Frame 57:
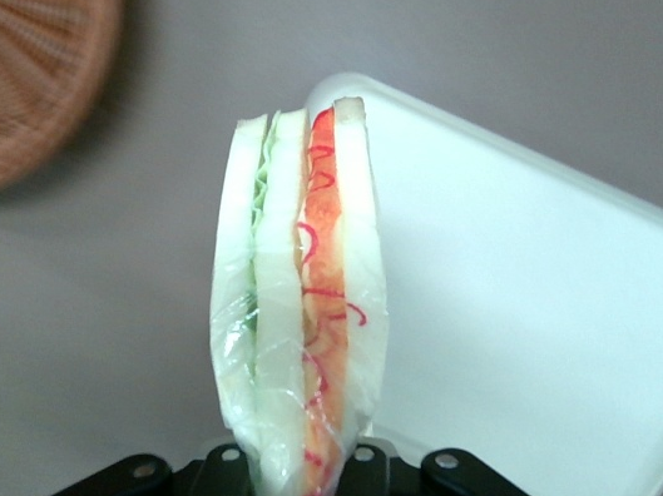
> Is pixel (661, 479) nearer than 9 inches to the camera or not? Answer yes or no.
No.
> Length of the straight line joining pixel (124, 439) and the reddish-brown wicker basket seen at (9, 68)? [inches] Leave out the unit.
12.3
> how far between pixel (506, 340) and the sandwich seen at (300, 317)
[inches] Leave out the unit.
11.5
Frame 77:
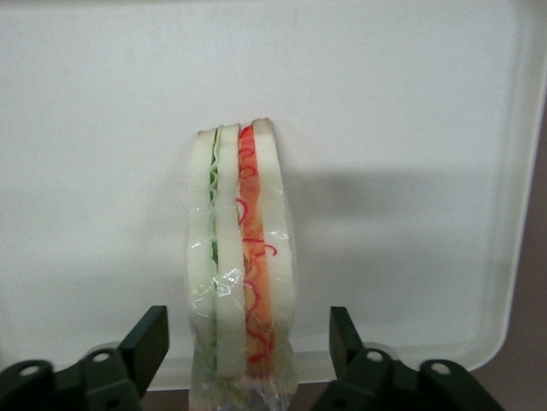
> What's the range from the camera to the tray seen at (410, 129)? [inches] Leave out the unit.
8.2
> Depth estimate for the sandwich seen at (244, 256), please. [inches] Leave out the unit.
5.9
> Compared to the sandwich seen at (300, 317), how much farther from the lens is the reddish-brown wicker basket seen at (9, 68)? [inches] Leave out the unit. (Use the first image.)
9.2
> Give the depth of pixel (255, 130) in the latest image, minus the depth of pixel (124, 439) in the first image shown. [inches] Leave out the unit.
-9.0
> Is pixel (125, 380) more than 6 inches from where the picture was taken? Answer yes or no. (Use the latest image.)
No.
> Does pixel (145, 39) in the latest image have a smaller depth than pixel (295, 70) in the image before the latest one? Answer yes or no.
Yes.
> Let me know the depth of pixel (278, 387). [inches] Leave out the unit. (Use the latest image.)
5.8
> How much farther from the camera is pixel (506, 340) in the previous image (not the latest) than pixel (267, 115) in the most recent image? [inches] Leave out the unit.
6.9
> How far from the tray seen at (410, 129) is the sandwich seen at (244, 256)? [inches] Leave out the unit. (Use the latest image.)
5.3
